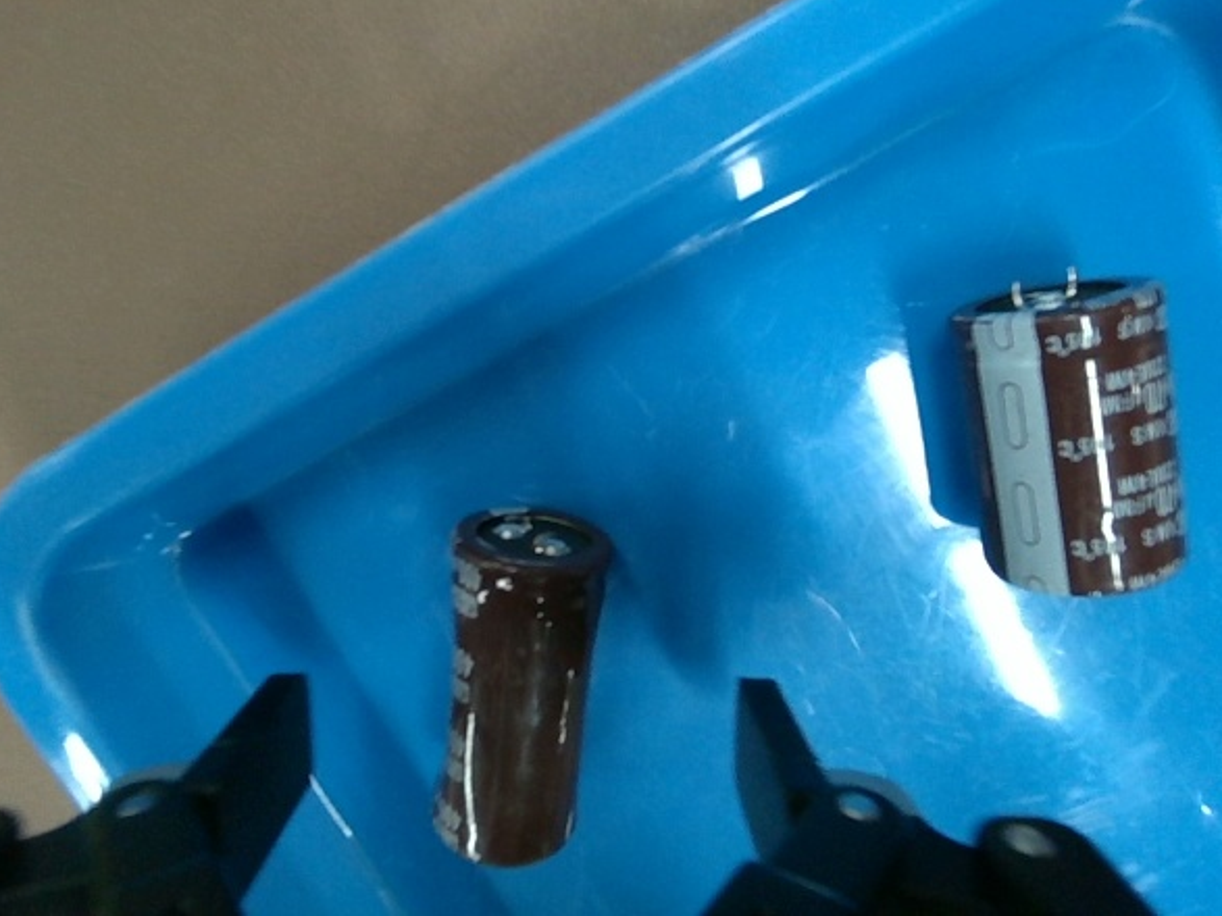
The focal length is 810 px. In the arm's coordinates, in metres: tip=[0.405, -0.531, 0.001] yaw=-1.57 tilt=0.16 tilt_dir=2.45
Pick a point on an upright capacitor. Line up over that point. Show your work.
Upright capacitor: pixel (521, 683)
Going straight down, the gripper lands at: (522, 729)
Offset right in the image ≈ 0.005 m
Offset up in the image ≈ 0.023 m
Image right, in the arm's axes = (cos(yaw), sin(yaw)) = (cos(-1.57), sin(-1.57)) = (0.001, -1.000)
Image up, in the arm's axes = (-sin(yaw), cos(yaw)) = (1.000, 0.001)
Move = offset right * image right + offset up * image up = 0.005 * (0.001, -1.000) + 0.023 * (1.000, 0.001) = (0.023, -0.005) m
New position = tip + move = (0.405, -0.531) + (0.023, -0.005) = (0.428, -0.536) m
Distance to move = sqrt(0.023^2 + (-0.005)^2) = 0.024 m
Lined up already (within 0.02 m)? 0.024 >= 0.02, so no
